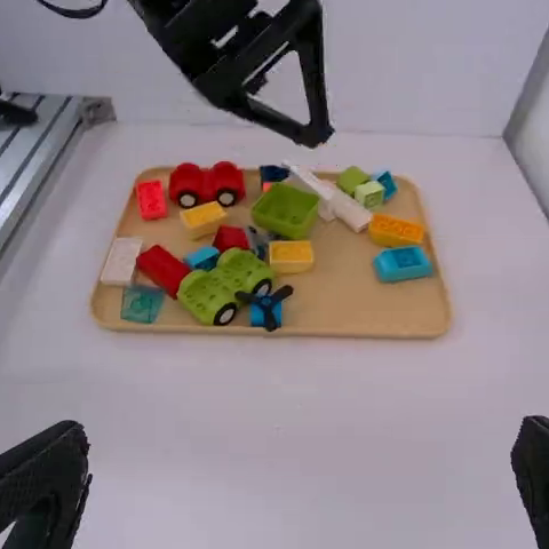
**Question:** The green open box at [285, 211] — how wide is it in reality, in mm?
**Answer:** ~70 mm

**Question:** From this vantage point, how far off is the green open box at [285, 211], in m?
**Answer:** ~0.545 m

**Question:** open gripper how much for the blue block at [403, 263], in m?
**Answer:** ~0.040 m

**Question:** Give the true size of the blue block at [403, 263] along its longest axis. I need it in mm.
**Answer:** ~64 mm

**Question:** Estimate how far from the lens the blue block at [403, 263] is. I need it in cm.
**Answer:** ~50.5 cm

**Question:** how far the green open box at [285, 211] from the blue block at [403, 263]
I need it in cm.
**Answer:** ~15.4 cm

